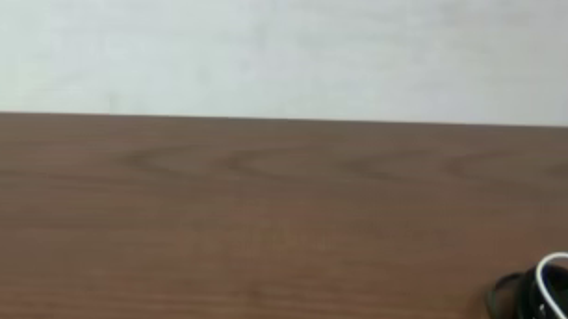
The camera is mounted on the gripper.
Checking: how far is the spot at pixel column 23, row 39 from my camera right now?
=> 566 millimeters
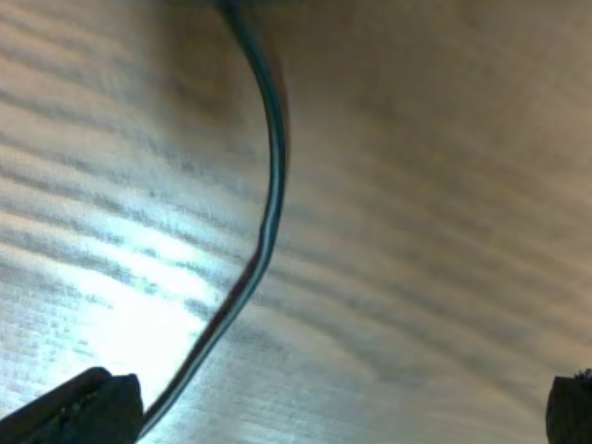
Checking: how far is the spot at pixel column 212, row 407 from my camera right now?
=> 193 millimeters
